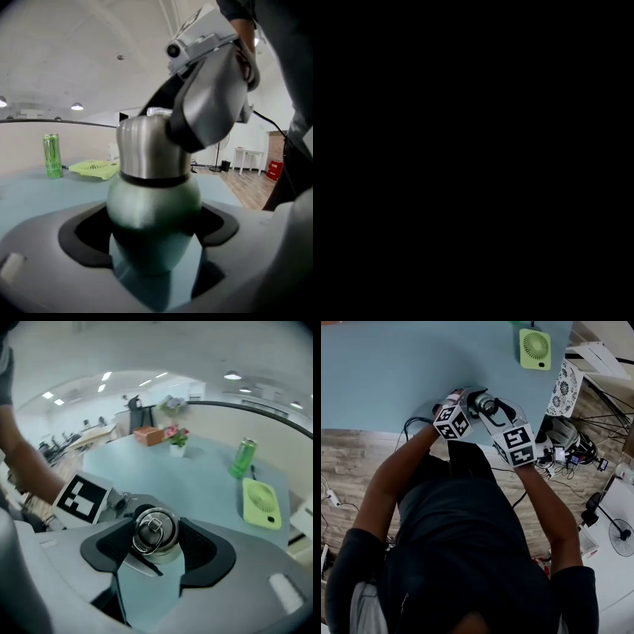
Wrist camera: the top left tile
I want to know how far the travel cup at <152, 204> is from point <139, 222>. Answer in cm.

Roughly 2.1 cm

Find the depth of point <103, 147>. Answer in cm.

Roughly 74.6 cm

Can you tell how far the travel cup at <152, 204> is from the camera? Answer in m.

Roughly 0.065 m

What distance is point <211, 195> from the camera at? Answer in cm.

Roughly 19.6 cm

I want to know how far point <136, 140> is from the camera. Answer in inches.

Roughly 2.6 in

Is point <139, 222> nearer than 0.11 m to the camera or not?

Yes

